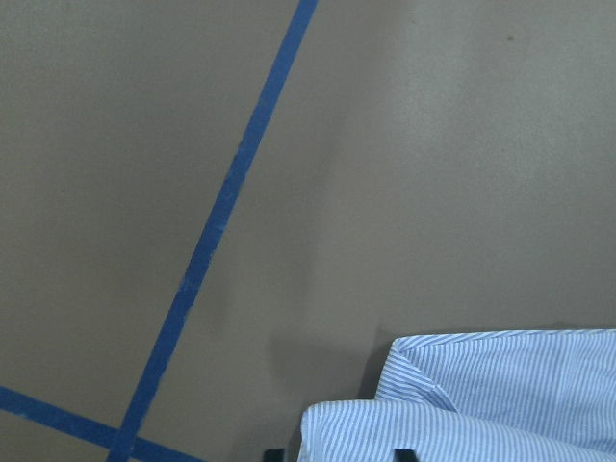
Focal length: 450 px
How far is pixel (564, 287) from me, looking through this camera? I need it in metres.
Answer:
0.249m
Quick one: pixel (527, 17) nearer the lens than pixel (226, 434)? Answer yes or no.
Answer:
no
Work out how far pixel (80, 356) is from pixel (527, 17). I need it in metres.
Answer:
0.316m
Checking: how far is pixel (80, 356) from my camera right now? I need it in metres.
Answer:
0.220m
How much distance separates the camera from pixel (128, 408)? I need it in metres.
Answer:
0.219m
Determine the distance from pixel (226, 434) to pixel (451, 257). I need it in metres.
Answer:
0.149m
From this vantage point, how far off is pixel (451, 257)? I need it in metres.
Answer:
0.245m
